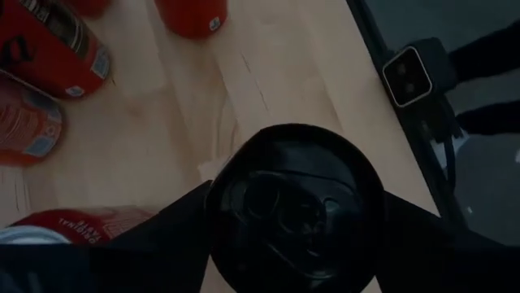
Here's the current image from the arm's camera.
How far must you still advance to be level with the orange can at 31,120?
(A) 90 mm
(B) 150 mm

(A) 90 mm

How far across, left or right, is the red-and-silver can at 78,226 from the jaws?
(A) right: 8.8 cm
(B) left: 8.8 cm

(B) left: 8.8 cm

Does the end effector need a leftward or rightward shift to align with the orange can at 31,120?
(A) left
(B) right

(A) left

